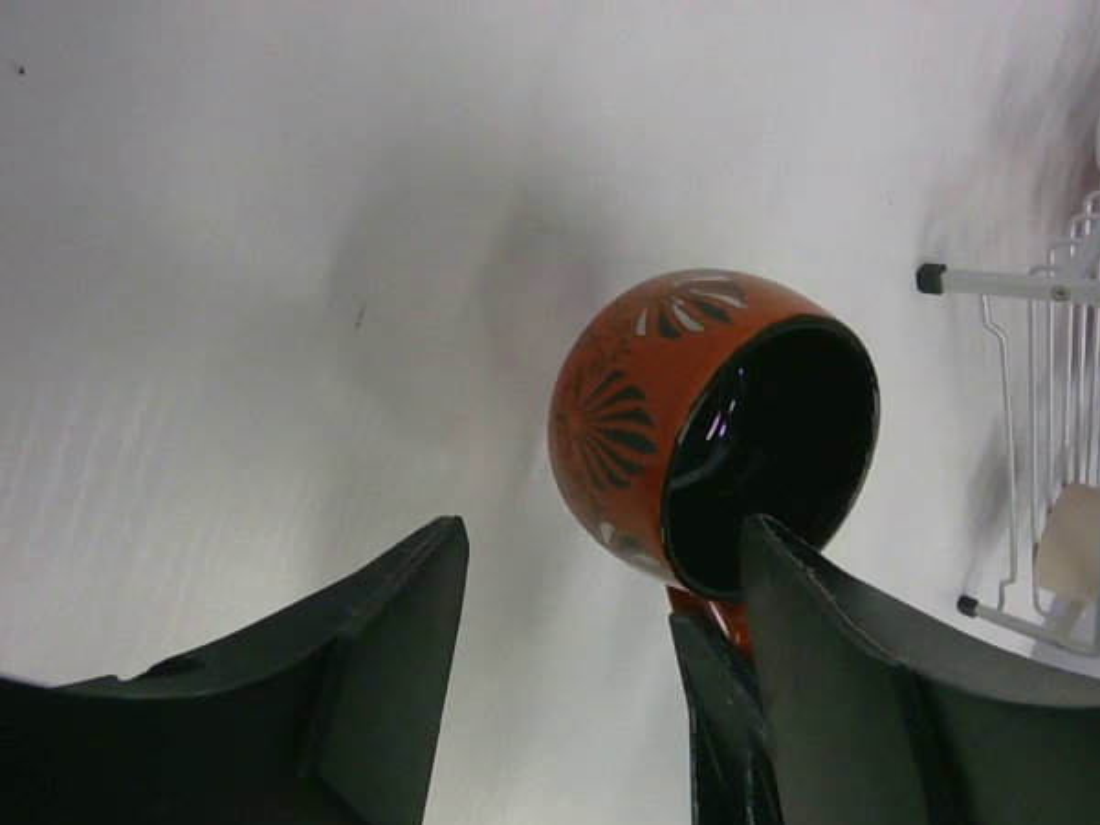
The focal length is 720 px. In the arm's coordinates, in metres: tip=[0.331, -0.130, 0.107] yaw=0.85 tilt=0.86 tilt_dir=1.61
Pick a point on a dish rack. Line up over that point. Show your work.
Dish rack: pixel (1077, 297)
Spot straight below the gripper: (407, 430)
Error right in the picture ≈ 0.293 m
Error up in the picture ≈ 0.023 m
Picture right, in the arm's axes = (cos(yaw), sin(yaw)) = (cos(0.85), sin(0.85)) = (0.660, 0.751)
Picture up, in the arm's axes = (-sin(yaw), cos(yaw)) = (-0.751, 0.660)
Move = error right * picture right + error up * picture up = 0.293 * (0.660, 0.751) + 0.023 * (-0.751, 0.660) = (0.176, 0.235) m
Goal = tip + move = (0.331, -0.130) + (0.176, 0.235) = (0.507, 0.105) m
Distance to move = sqrt(0.176^2 + 0.235^2) = 0.294 m
Lined up before moving (within 0.02 m)? 0.294 >= 0.02, so no
